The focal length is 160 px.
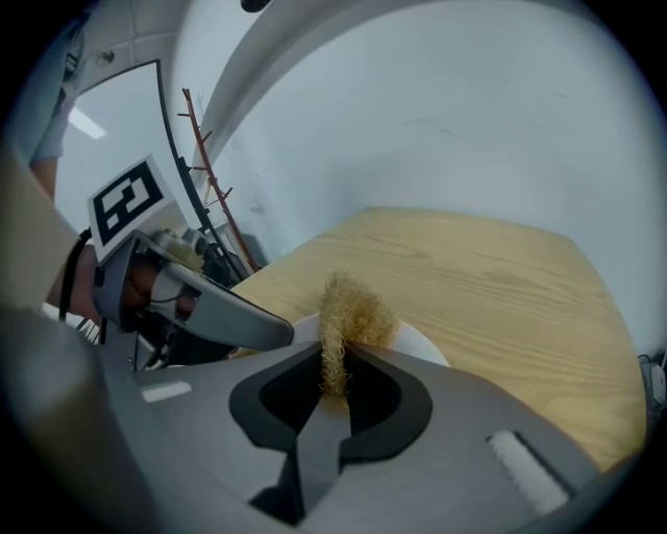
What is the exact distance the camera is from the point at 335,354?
0.091 metres

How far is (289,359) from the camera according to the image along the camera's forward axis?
0.240 ft

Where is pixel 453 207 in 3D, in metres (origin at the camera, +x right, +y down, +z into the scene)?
(0.308, -0.152, 0.341)

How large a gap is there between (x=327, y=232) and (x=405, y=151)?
0.301 m

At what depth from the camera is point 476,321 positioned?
0.116m

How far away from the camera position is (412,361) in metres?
0.069

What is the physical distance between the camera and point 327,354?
9.1 centimetres

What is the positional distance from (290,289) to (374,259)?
0.454 ft

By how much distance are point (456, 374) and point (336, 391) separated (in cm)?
7.2

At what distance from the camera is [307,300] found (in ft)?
0.655

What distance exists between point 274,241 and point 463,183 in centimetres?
117.0

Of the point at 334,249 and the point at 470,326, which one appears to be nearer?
the point at 470,326

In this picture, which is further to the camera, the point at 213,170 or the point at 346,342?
the point at 213,170

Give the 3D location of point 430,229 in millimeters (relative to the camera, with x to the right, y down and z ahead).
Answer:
(193, -71, 287)

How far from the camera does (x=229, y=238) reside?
4.099 feet

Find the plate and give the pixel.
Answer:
(423, 343)

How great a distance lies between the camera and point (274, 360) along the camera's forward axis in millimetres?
70

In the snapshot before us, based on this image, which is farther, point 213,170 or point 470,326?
point 213,170

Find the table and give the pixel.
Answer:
(490, 282)
